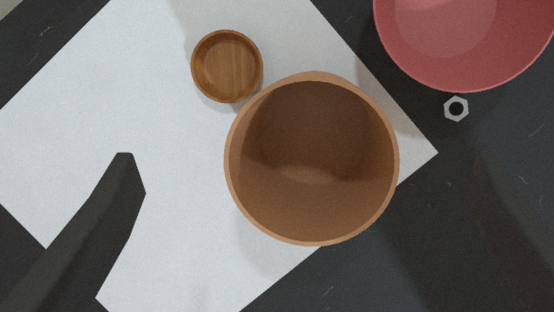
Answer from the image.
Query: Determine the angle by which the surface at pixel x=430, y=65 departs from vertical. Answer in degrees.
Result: 32
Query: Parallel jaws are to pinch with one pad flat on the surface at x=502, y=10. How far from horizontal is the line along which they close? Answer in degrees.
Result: 35
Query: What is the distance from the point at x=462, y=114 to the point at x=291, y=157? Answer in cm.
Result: 12
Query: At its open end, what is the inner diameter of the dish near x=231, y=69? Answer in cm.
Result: 5
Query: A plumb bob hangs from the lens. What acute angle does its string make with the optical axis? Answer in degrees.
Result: 15
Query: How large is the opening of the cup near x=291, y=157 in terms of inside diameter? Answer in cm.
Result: 8
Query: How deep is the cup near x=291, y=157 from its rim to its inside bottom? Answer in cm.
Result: 9
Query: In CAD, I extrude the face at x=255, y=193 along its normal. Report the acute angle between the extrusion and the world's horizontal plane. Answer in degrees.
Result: 1
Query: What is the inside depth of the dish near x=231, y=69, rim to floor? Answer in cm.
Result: 1
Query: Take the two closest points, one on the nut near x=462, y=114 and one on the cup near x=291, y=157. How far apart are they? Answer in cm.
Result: 5
